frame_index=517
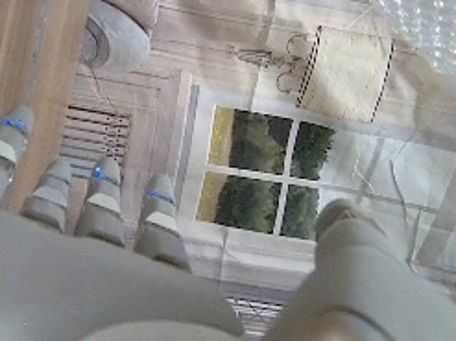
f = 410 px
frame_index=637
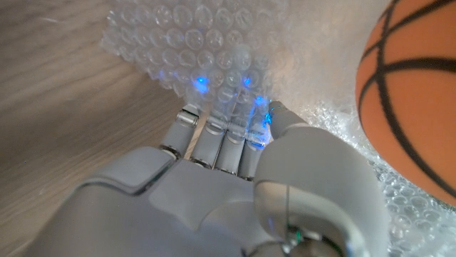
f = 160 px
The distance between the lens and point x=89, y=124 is thirteen centimetres.
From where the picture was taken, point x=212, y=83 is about twelve centimetres away.
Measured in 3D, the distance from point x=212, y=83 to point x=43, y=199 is eighteen centimetres.
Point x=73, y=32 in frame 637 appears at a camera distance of ten centimetres.
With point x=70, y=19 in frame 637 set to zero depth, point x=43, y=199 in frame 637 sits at five centimetres.
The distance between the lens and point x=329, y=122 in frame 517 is sixty-six centimetres.
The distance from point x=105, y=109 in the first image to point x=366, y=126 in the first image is thirty-eight centimetres.
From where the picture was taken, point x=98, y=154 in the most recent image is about fifteen centimetres away.
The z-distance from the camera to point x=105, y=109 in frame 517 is fifty-seven centimetres.
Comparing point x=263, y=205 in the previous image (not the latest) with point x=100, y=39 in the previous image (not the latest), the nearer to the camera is point x=100, y=39 in the previous image (not the latest).
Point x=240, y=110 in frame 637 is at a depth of twelve centimetres.
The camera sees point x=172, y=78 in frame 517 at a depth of fifty-nine centimetres.
